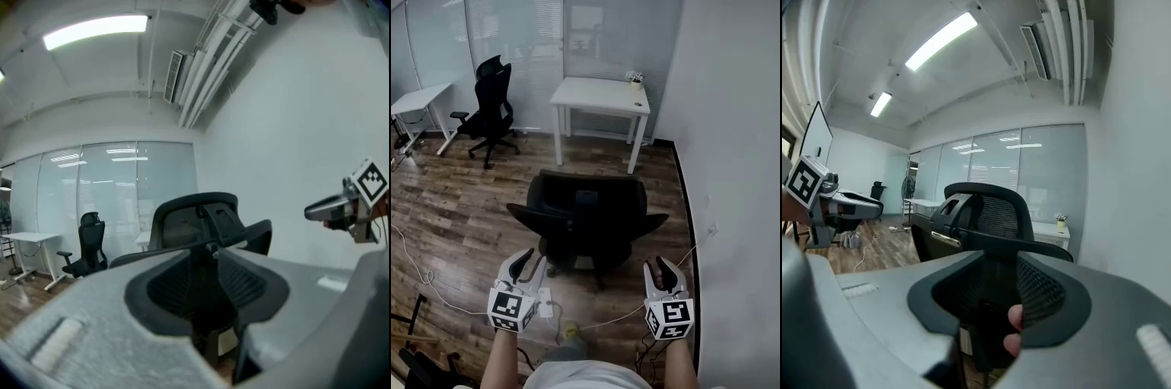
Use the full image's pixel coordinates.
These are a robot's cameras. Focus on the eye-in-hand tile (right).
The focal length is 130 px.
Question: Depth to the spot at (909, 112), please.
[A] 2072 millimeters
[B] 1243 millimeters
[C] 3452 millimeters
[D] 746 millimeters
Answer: [C]

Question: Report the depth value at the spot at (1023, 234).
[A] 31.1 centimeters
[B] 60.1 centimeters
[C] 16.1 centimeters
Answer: [A]

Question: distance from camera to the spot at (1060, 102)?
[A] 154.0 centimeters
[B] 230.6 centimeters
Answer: [A]

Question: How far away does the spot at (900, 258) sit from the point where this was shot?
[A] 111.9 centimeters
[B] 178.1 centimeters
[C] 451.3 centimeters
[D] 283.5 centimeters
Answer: [B]

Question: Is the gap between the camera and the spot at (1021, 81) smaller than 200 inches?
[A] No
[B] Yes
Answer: [B]

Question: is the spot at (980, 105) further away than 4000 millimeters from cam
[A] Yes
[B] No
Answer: [B]

